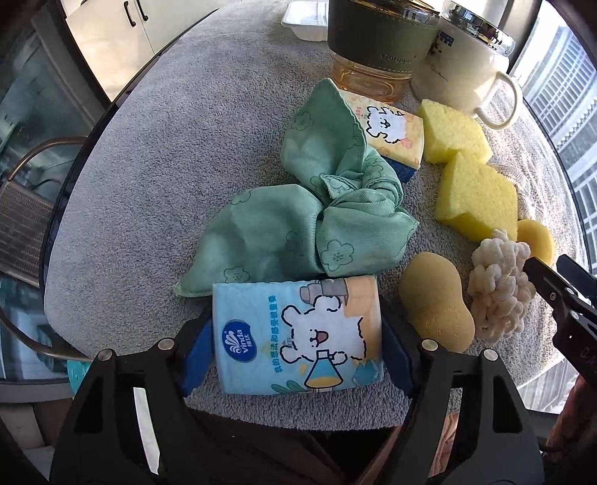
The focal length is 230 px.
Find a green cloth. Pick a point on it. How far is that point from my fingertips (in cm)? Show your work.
Where the fingertips would meet: at (295, 298), depth: about 13.1 cm
Green cloth: at (343, 223), depth: about 9.6 cm
Ahead = object depth - fingertip depth = 9.6 - 13.1 = -3.5 cm
Right of the fingertips: about 2.0 cm
Down from the fingertips: about -4.1 cm
Total distance = sqrt(ahead^2 + right^2 + down^2) = sqrt((-3.5)^2 + 2.0^2 + (-4.1)^2) = 5.7 cm
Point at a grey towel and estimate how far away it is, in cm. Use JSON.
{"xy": [210, 112], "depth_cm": 16.9}
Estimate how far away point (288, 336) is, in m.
0.088
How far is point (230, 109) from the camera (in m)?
0.169
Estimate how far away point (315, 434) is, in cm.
9.5
